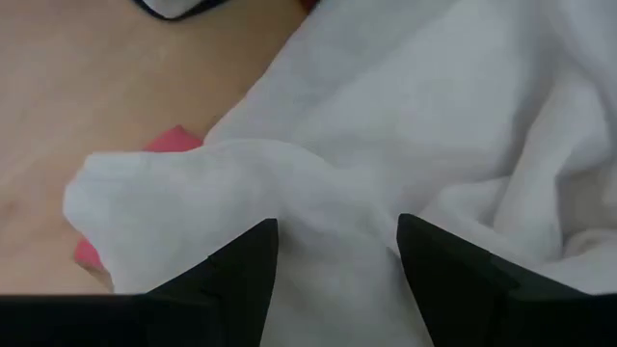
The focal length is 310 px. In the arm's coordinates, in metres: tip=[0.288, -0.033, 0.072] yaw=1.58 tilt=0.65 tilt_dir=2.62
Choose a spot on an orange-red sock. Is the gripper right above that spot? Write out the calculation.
Orange-red sock: pixel (174, 143)
Going straight down, the gripper lands at: (326, 232)
Error right in the picture ≈ -0.062 m
Error up in the picture ≈ 0.049 m
Picture right, in the arm's axes = (cos(yaw), sin(yaw)) = (cos(1.58), sin(1.58)) = (-0.009, 1.000)
Picture up, in the arm's axes = (-sin(yaw), cos(yaw)) = (-1.000, -0.009)
Move = error right × picture right + error up × picture up = -0.062 × (-0.009, 1.000) + 0.049 × (-1.000, -0.009) = (-0.048, -0.062) m
Target = tip + move = (0.288, -0.033) + (-0.048, -0.062) = (0.240, -0.095) m
Length of the move = √((-0.048)² + (-0.062)²) = 0.078 m
Lined up (within 0.02 m)? 0.078 ≥ 0.02, so no
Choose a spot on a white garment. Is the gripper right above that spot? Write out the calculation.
White garment: pixel (336, 260)
Going straight down, the gripper lands at: (326, 232)
Error right in the picture ≈ 0.005 m
Error up in the picture ≈ -0.011 m
Picture right, in the arm's axes = (cos(yaw), sin(yaw)) = (cos(1.58), sin(1.58)) = (-0.009, 1.000)
Picture up, in the arm's axes = (-sin(yaw), cos(yaw)) = (-1.000, -0.009)
Move = error right × picture right + error up × picture up = 0.005 × (-0.009, 1.000) + (-0.011) × (-1.000, -0.009) = (0.011, 0.005) m
Target = tip + move = (0.288, -0.033) + (0.011, 0.005) = (0.299, -0.028) m
Length of the move = √(0.011² + 0.005²) = 0.012 m
Lined up (within 0.02 m)? 0.012 < 0.02, so yes
